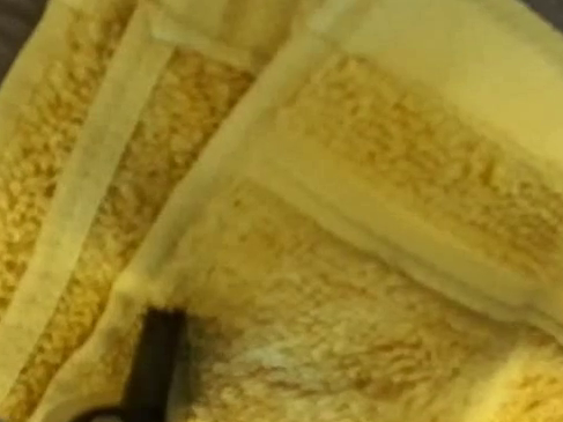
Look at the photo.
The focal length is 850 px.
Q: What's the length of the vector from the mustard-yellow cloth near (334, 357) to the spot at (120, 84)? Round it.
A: 6 centimetres
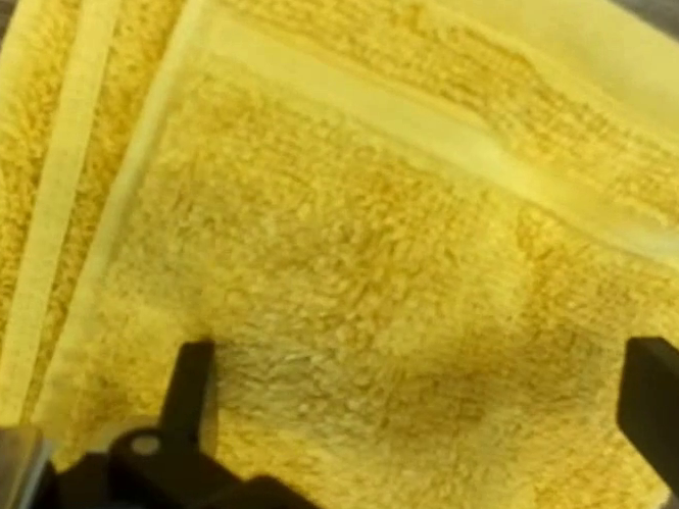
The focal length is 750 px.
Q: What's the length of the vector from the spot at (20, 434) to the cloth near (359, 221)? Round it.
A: 8 centimetres
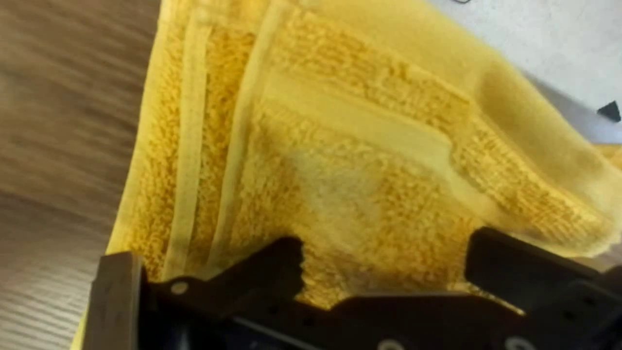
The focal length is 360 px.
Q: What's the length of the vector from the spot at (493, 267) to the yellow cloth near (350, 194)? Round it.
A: 6 centimetres
